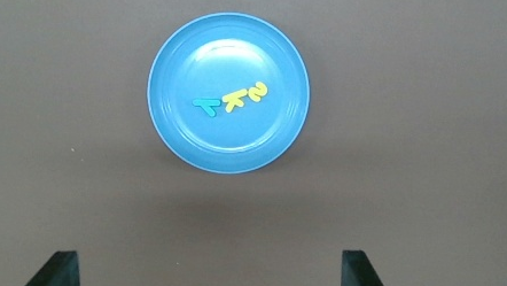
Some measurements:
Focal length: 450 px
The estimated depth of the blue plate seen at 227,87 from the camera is 22.0 inches.
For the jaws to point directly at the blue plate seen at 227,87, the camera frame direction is up.
